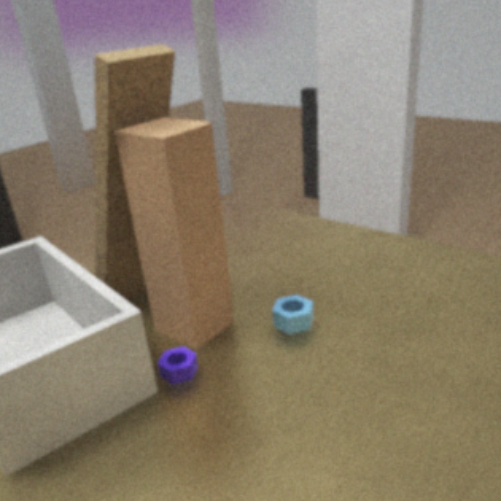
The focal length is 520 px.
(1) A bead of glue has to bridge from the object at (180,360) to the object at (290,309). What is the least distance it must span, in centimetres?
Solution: 8.0 cm
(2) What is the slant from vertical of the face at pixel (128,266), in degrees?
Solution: 20°
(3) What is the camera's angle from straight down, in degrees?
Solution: 64°
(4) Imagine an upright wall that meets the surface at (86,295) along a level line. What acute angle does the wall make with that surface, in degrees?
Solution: 1°
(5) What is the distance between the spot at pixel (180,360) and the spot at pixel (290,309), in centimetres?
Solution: 11.0 cm
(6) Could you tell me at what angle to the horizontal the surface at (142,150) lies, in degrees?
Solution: 90°
